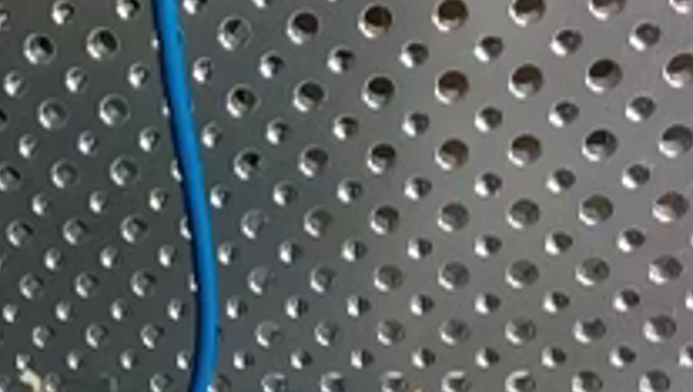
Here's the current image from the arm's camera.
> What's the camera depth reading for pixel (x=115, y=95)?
30.4 centimetres
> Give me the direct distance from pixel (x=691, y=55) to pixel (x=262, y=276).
13.9 centimetres
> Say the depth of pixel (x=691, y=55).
29.0 centimetres
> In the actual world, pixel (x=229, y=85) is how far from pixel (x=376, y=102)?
4.3 centimetres
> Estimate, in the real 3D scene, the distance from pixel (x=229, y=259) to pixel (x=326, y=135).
5.4 centimetres
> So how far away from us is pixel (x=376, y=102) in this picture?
30.3 centimetres
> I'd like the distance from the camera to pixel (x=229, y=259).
32.6 centimetres
